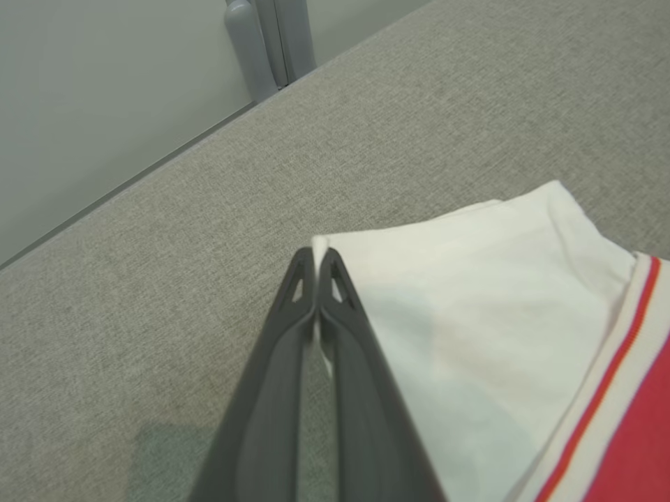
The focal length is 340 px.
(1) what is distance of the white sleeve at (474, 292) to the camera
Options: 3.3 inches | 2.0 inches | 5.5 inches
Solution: 5.5 inches
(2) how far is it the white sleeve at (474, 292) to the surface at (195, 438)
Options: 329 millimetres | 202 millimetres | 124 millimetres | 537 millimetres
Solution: 124 millimetres
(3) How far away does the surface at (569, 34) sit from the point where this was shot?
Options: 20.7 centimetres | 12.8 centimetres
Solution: 20.7 centimetres
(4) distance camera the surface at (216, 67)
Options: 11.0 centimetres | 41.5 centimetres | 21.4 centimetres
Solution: 41.5 centimetres
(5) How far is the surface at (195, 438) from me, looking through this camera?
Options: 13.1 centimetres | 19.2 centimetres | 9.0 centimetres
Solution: 13.1 centimetres
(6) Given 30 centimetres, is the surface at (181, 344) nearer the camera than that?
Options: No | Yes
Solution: Yes
